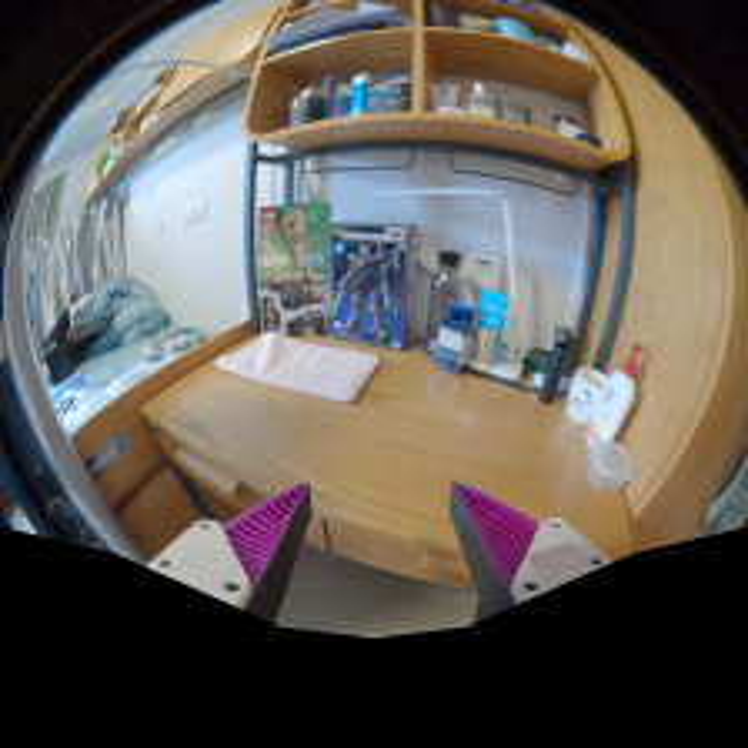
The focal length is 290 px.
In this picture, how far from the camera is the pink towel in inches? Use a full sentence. Measured from the camera, the pink towel is 24.9 inches away.
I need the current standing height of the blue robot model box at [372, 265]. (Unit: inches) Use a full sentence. The blue robot model box at [372, 265] rises 11.4 inches from the tabletop.
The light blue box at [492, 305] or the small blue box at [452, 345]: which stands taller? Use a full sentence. Of the light blue box at [492, 305] and the small blue box at [452, 345], the light blue box is taller.
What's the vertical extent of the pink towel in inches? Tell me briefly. The pink towel rises 1.0 inches from the tabletop.
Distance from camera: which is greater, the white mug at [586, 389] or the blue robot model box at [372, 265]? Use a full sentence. In this photo, of the white mug at [586, 389] and the blue robot model box at [372, 265], the more distant one is the blue robot model box.
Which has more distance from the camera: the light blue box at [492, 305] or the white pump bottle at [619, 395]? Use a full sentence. As for the white pump bottle at [619, 395] and the light blue box at [492, 305], the farther away is the light blue box.
